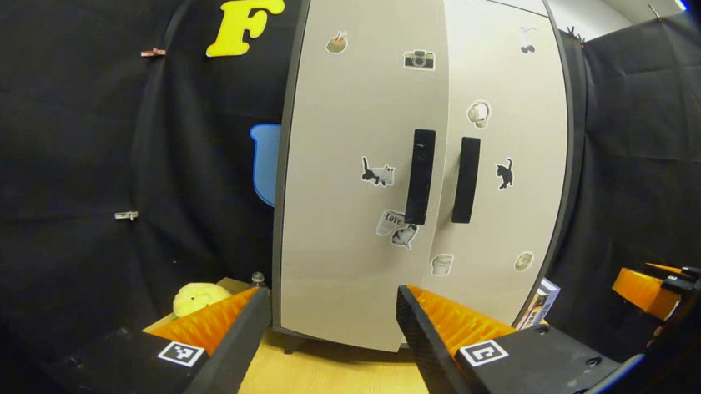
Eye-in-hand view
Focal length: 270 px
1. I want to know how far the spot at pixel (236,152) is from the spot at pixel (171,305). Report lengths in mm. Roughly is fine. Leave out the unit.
824
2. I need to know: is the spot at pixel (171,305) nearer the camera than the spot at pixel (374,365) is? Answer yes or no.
No
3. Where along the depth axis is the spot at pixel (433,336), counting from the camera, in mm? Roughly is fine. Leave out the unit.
96
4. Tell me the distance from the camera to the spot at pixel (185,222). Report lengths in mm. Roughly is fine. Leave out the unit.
857
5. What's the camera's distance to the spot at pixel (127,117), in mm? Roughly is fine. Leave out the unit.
655
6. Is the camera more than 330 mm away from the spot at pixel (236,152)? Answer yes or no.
Yes
